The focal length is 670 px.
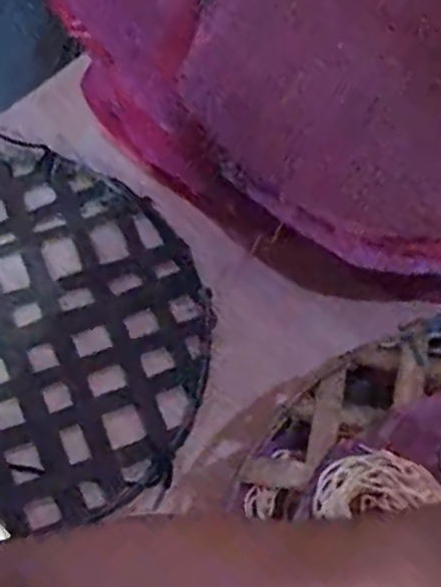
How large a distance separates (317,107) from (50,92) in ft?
0.838

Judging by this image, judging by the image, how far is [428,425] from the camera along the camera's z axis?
443mm

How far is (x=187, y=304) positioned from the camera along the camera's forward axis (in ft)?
1.893

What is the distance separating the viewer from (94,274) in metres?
0.587

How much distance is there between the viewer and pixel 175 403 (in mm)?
534

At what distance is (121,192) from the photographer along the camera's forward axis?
625mm

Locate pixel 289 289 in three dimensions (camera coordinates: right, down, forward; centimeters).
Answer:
(6.0, 0.1, 63.8)

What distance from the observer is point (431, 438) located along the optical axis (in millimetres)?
438

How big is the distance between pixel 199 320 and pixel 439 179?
221mm

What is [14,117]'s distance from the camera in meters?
0.646

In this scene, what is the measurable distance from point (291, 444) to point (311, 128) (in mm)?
286

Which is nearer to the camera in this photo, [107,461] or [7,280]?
[107,461]

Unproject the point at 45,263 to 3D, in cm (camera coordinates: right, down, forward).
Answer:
(-15.2, -2.5, 58.1)

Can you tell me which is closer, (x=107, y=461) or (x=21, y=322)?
(x=107, y=461)

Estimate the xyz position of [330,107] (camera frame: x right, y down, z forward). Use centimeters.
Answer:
(8.5, -14.6, 61.3)

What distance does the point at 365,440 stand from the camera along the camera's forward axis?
1.397 feet

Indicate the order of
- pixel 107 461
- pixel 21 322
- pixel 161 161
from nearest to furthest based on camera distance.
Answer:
pixel 107 461
pixel 21 322
pixel 161 161

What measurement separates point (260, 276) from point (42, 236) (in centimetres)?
19.9

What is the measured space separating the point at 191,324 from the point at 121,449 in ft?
0.405

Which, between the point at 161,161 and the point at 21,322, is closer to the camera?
the point at 21,322

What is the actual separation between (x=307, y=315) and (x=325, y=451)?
8.55 inches

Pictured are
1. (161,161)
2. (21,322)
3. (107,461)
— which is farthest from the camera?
(161,161)

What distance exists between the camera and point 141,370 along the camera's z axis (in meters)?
0.549
